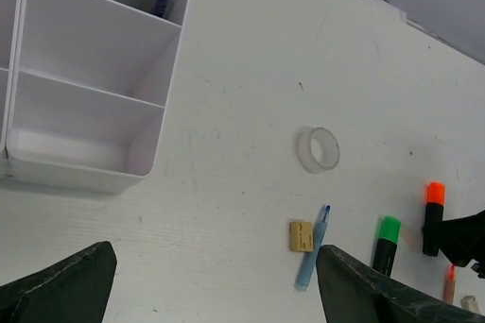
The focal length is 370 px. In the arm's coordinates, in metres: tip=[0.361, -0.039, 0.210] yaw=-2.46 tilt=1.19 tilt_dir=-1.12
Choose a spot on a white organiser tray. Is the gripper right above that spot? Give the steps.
White organiser tray: pixel (154, 122)
Spot straight below the gripper: (111, 277)
Gap right in the image: about 0.007 m
Gap up in the image: about 0.109 m
Image right, in the arm's axes = (cos(yaw), sin(yaw)) = (cos(-2.46), sin(-2.46)) = (-0.777, -0.630)
Image up, in the arm's axes = (-sin(yaw), cos(yaw)) = (0.630, -0.777)
Move = gap right * image right + gap up * image up = 0.007 * (-0.777, -0.630) + 0.109 * (0.630, -0.777) = (0.063, -0.089) m
Target = tip + move = (0.361, -0.039) + (0.063, -0.089) = (0.424, -0.128) m
Length of the move = sqrt(0.063^2 + (-0.089)^2) = 0.109 m
Lined up (within 0.02 m)? 0.109 >= 0.02, so no
